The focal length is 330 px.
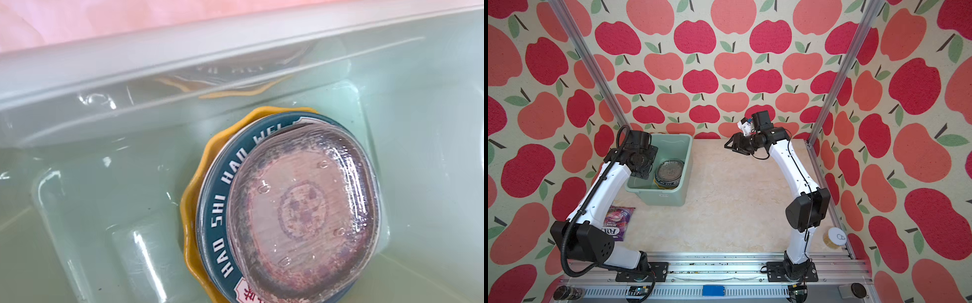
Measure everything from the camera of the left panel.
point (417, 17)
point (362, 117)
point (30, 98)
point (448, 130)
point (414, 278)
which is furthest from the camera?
point (362, 117)

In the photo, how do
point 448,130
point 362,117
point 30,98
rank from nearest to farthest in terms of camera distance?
point 30,98 < point 448,130 < point 362,117

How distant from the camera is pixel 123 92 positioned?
0.139m

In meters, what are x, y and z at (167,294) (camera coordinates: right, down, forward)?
(-0.060, 0.118, 0.314)

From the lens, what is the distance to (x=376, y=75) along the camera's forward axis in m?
0.332

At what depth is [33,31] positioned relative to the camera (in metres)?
0.288

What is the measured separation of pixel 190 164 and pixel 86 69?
205 mm

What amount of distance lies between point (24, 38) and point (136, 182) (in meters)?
0.122

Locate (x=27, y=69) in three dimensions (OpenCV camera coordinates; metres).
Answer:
(-0.058, -0.021, 0.113)

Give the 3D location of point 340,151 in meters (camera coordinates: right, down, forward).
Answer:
(0.098, 0.000, 0.312)

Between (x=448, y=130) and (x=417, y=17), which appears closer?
(x=417, y=17)

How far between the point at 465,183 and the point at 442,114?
64 millimetres

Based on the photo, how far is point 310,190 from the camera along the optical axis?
0.313 meters

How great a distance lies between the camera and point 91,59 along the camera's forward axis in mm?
117

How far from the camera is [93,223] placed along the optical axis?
299mm

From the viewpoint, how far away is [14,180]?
0.282 m

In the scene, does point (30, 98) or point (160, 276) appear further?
point (160, 276)

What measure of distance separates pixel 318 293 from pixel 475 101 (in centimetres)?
21.5

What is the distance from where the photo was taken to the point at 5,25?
0.284 m

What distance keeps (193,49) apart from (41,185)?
215 mm

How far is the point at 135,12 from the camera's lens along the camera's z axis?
305 mm

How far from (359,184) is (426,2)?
19.6cm
